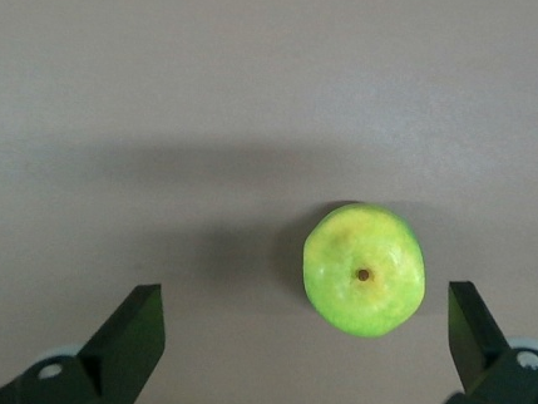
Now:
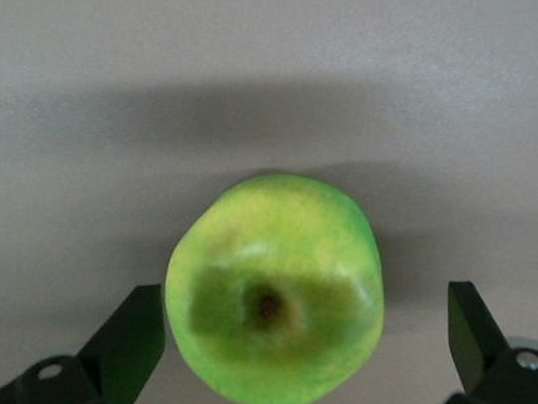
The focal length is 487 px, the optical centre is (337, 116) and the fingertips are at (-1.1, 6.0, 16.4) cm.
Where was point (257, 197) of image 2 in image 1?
[360, 213]
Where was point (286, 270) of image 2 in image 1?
[377, 253]
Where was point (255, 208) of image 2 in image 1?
[360, 219]
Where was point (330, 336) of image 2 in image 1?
[398, 291]
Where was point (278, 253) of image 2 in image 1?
[373, 243]
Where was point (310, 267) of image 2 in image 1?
[390, 252]
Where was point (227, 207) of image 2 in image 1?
[343, 217]
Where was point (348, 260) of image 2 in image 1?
[409, 250]
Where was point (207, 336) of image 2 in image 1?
[330, 287]
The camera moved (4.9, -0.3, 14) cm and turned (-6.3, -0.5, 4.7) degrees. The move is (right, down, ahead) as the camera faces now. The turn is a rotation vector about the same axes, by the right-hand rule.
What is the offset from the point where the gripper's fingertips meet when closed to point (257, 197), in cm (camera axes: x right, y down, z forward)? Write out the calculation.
Match in image 1: (360, 213)
Lens distortion: small
Without the rotation = (360, 213) rotated by (6.3, 0.5, -4.7) degrees = (369, 156)
Parallax in x = 369 - 257 = 112 px
Pixels from centre = 369 - 337 = 32 px
Depth = (focal length * move right - pixels from centre * move ahead) / parallax = (487 * 4.9 - 32 * 14) / 112 = (2386.3 - 448) / 112 = 1938.3 / 112 = 17.3 cm
Right of the camera = (x - centre x) * depth / focal length = (257 - 337) * 17.3 / 487 = -2.8 cm
Down from the camera = (y - centre y) * depth / focal length = (197 - 116) * 17.3 / 487 = 2.9 cm
Offset = (right, down, depth) - fingertips = (-2.8, 2.9, 17.3) - (-1.1, 6.0, 16.4) = (-1.7, -3.1, 0.9) cm
Would the fingertips close on that exact spot? no
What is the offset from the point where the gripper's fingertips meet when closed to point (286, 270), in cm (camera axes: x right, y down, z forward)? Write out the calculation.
Match in image 1: (377, 253)
Lens distortion: small
Without the rotation = (377, 253) rotated by (6.3, 0.5, -4.7) degrees = (389, 193)
Parallax in x = 389 - 286 = 103 px
Pixels from centre = 389 - 337 = 52 px
Depth = (focal length * move right - pixels from centre * move ahead) / parallax = (487 * 4.9 - 52 * 14) / 103 = (2386.3 - 728) / 103 = 1658.3 / 103 = 16.1 cm
Right of the camera = (x - centre x) * depth / focal length = (286 - 337) * 16.1 / 487 = -1.7 cm
Down from the camera = (y - centre y) * depth / focal length = (270 - 116) * 16.1 / 487 = 5.1 cm
Offset = (right, down, depth) - fingertips = (-1.7, 5.1, 16.1) - (-1.1, 6.0, 16.4) = (-0.6, -0.9, -0.3) cm
Would the fingertips close on that exact spot? yes
